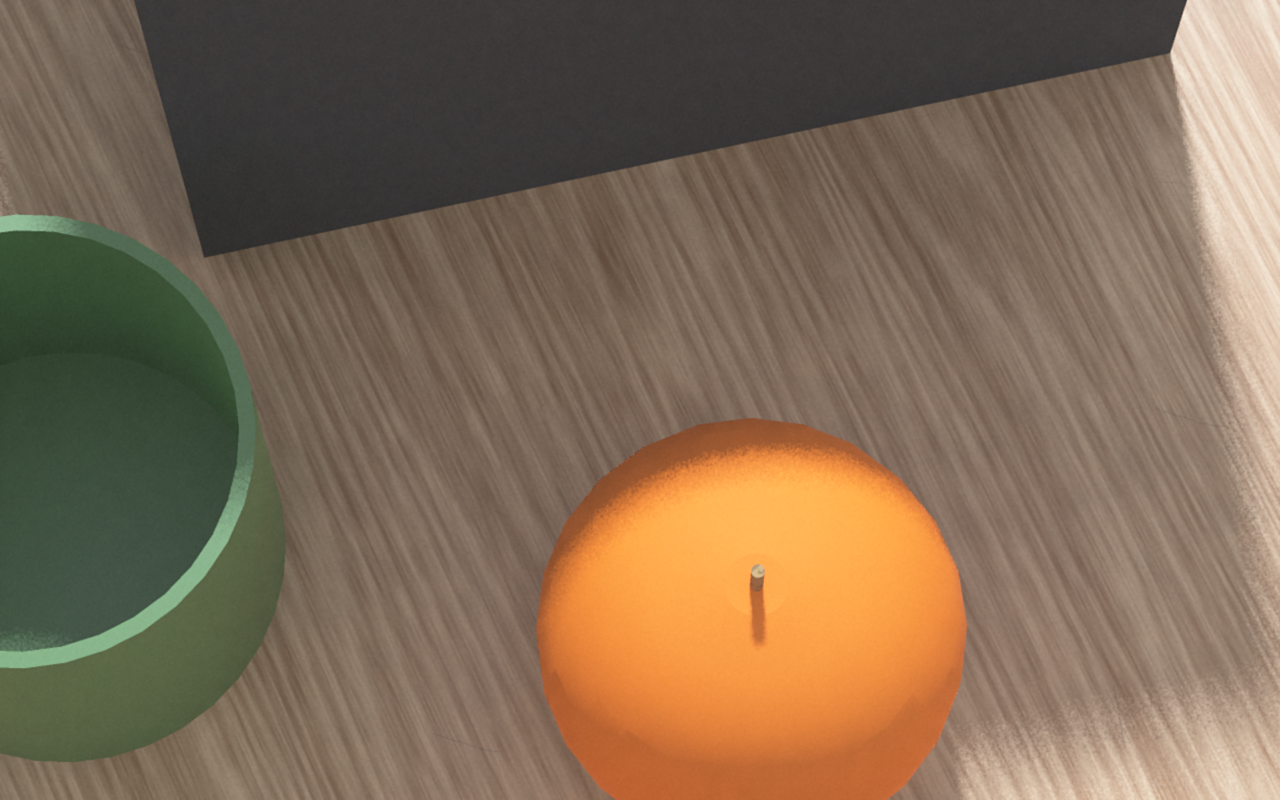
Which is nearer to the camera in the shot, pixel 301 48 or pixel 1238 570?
pixel 301 48

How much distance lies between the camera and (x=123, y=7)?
3.163ft

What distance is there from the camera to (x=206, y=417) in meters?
0.936

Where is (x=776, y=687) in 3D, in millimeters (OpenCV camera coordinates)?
(25, 52, 852)

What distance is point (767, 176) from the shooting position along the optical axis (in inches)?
37.58

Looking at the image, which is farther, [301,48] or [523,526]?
[523,526]

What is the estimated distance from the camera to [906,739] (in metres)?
0.868

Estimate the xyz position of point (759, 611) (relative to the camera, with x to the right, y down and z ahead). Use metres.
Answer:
(0.022, 0.038, 0.853)

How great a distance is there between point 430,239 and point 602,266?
35 mm

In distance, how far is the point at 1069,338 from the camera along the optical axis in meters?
0.945

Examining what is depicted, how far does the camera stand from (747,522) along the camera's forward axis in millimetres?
859

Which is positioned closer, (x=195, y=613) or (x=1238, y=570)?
(x=195, y=613)

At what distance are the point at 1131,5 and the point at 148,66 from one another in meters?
0.199

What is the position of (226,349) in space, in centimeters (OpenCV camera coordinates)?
(-7.5, -0.9, 85.9)

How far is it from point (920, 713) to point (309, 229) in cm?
16.9

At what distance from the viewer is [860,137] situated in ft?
3.139

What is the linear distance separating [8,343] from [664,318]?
13.0 cm

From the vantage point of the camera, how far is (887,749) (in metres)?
0.865

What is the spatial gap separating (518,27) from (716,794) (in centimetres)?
14.4

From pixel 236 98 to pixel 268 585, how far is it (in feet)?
0.328

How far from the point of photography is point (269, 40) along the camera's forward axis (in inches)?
33.23
